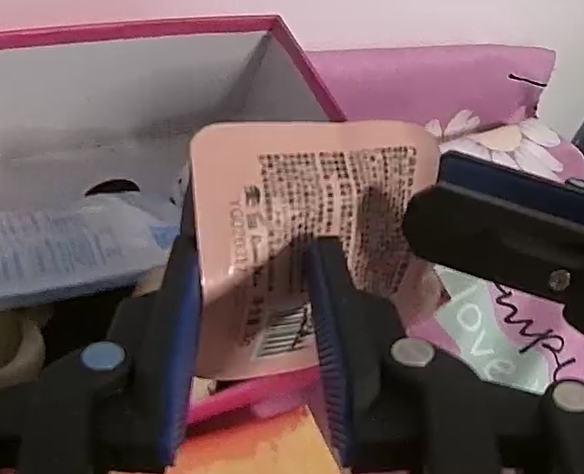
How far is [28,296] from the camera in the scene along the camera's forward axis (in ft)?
0.53

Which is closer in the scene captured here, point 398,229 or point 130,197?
point 398,229

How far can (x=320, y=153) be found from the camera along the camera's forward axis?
0.13 metres

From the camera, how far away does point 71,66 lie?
236 mm

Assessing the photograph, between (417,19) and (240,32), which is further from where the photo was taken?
(417,19)

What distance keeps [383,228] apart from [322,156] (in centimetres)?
2.5

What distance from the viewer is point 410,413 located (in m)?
0.08

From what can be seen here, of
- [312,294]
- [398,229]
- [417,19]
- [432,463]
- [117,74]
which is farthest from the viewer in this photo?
[417,19]

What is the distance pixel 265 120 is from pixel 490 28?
273 mm

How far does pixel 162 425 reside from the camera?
0.08m

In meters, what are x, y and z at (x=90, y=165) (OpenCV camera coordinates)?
(-0.116, -0.039, 0.295)

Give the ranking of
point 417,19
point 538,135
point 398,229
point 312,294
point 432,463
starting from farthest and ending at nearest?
point 538,135 → point 417,19 → point 398,229 → point 312,294 → point 432,463

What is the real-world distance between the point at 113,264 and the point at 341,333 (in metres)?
0.11

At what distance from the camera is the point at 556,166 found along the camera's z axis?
0.47 metres

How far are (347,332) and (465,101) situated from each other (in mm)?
440

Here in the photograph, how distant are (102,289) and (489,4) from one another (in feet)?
1.32

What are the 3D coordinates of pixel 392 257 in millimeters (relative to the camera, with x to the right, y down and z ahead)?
(27, 6, 142)

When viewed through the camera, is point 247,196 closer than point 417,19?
Yes

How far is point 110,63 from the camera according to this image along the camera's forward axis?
0.25 meters

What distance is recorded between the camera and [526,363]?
0.31m

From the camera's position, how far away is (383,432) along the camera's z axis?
7.5 centimetres

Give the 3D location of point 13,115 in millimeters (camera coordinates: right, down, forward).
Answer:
(-143, -58, 245)

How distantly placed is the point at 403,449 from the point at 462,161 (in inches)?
3.68
